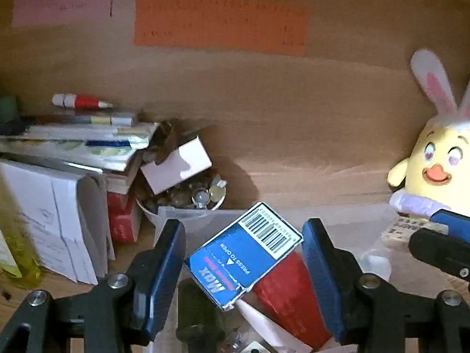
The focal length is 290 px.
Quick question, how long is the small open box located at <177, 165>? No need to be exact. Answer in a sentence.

My estimate is 0.07 m.

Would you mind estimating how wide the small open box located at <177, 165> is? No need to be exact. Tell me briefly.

About 0.03 m, judging by the image.

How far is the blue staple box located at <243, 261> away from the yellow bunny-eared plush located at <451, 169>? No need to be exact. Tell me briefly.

Close to 0.34 m.

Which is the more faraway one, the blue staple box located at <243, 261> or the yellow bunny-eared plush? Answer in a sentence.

That's the yellow bunny-eared plush.

